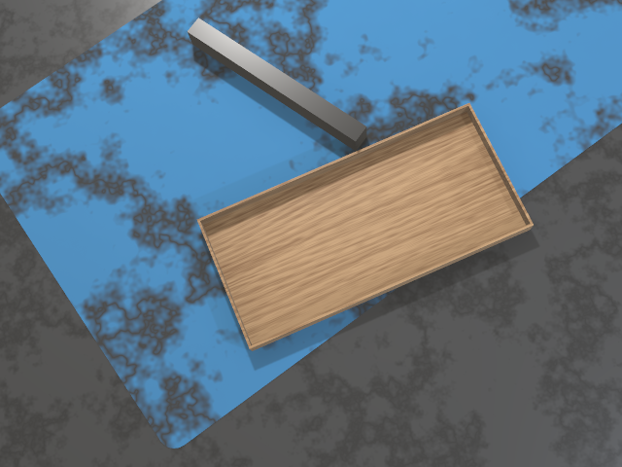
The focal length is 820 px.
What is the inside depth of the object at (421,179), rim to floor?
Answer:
0.5 inches.
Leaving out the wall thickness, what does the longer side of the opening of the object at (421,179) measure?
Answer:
9.9 inches.
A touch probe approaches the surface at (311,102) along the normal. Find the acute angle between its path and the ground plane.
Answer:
90°.
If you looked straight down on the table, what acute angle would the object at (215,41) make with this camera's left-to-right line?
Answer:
36°.
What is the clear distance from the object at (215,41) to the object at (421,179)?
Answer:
0.2 inches.
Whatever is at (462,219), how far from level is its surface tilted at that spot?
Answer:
0°.
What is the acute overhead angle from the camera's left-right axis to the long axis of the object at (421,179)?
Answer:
23°.
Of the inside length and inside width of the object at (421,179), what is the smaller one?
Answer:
4.5 inches.
